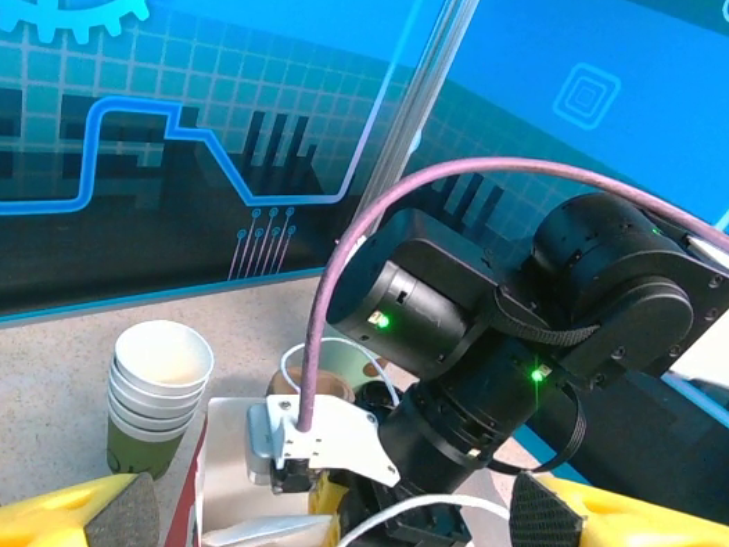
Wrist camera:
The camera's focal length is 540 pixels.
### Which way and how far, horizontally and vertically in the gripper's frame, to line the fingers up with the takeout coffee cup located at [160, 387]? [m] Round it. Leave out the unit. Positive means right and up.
(-0.15, -0.20)

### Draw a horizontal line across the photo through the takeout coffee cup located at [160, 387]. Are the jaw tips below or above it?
below

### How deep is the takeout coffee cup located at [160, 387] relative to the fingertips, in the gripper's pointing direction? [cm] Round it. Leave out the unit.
31

